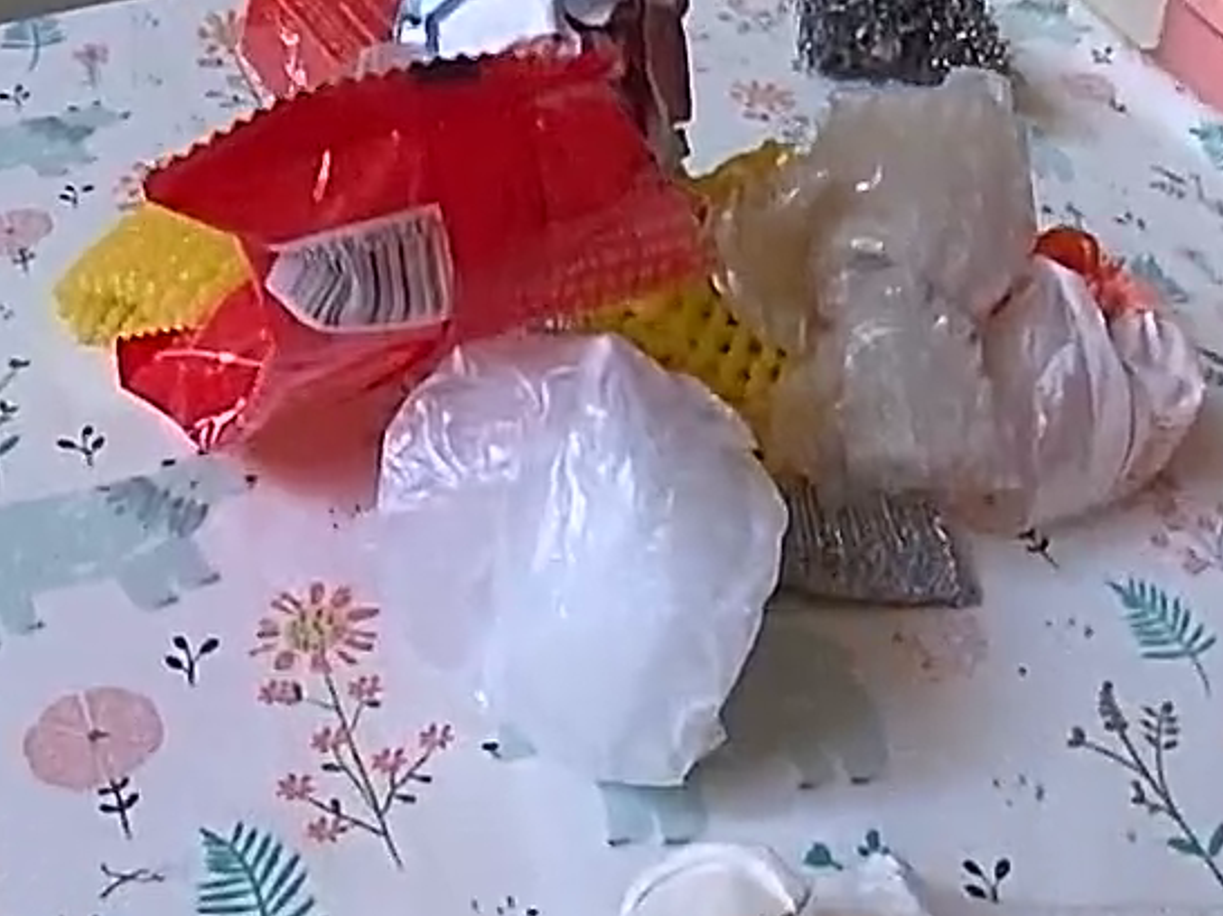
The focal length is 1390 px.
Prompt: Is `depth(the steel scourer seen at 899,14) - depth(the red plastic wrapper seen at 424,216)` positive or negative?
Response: positive

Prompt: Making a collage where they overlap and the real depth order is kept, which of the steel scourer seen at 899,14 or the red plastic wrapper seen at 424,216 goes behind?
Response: the steel scourer

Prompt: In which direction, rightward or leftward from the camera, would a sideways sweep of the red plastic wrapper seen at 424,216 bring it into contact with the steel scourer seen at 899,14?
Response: rightward

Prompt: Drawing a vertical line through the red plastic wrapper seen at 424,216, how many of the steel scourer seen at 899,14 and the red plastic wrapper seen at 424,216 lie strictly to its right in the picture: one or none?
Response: one

